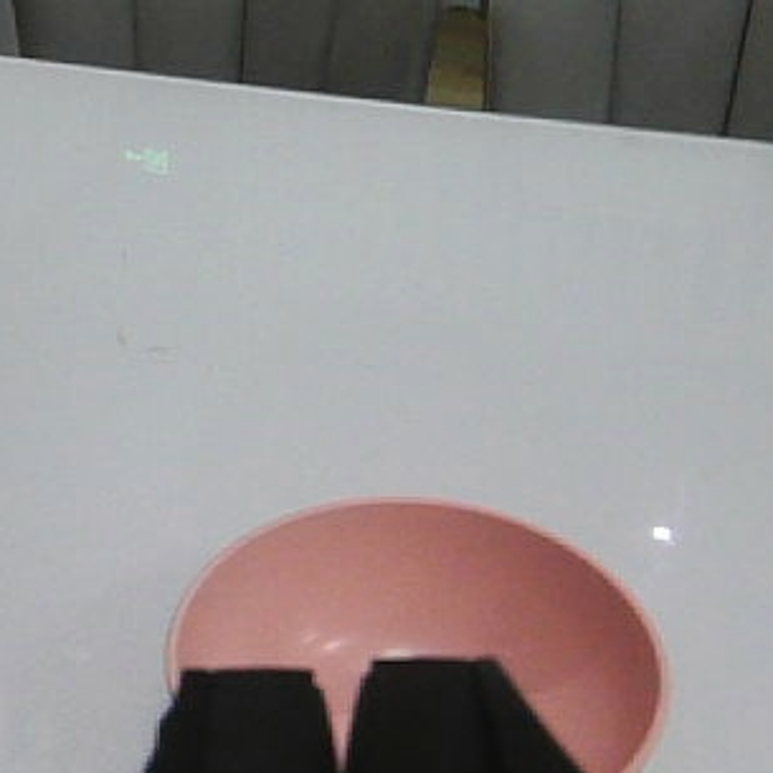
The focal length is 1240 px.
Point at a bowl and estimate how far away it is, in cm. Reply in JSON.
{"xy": [338, 586], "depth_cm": 39.6}
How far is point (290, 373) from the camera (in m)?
0.57
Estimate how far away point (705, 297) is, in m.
0.65
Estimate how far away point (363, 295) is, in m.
0.65
